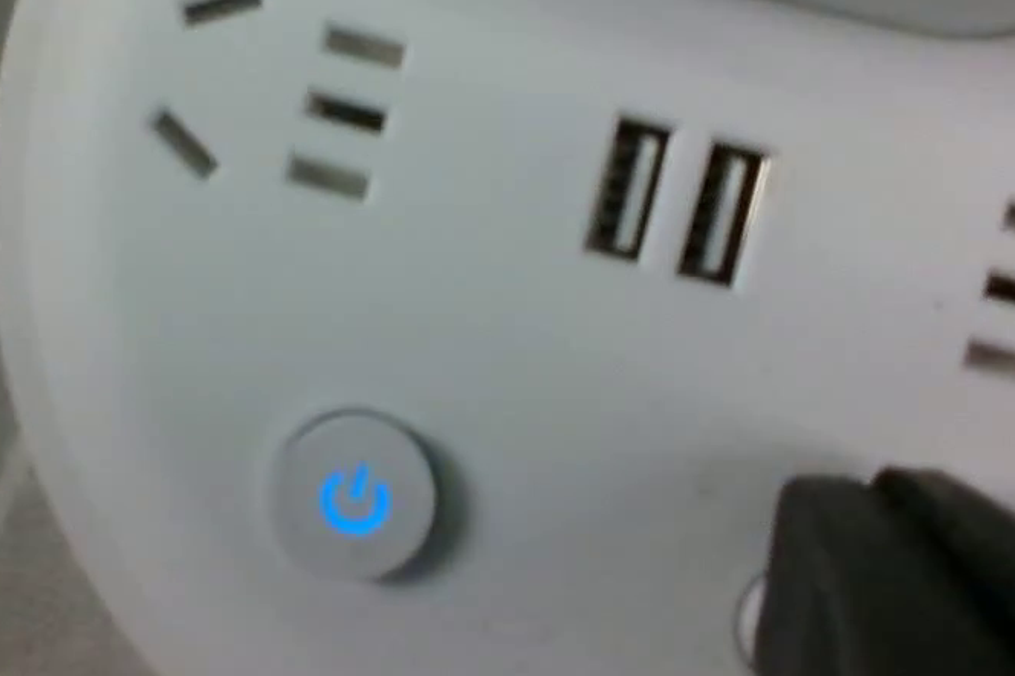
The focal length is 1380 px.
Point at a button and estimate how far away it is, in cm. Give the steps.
Pixel: (355, 473)
Edge pixels: (355, 412), (355, 578)
Apparent span = 578 - 412 = 166 px
Actual span ≈ 1.5 cm
Distance = focal length * actual span / apparent span = 1380 * 1.5 / 166 = 12.5 cm
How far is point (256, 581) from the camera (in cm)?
13.0
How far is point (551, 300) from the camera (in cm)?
12.7
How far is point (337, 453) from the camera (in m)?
0.127
